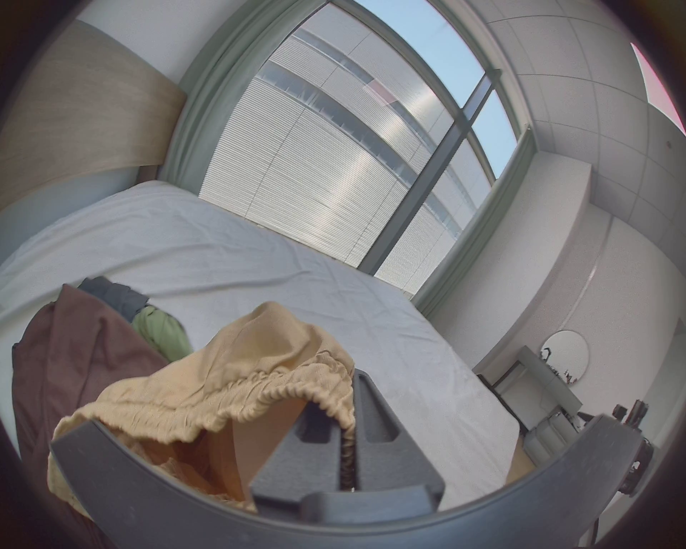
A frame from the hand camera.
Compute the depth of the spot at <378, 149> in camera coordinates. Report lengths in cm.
Roughly 117.2 cm.
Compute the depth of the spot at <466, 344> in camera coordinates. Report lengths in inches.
Roughly 64.0 in.
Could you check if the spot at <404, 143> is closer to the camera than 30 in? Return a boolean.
False
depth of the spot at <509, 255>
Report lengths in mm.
Roughly 1540 mm.
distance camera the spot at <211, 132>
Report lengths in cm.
Roughly 65.3 cm.
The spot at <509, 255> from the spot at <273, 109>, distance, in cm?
Roughly 241.1 cm.
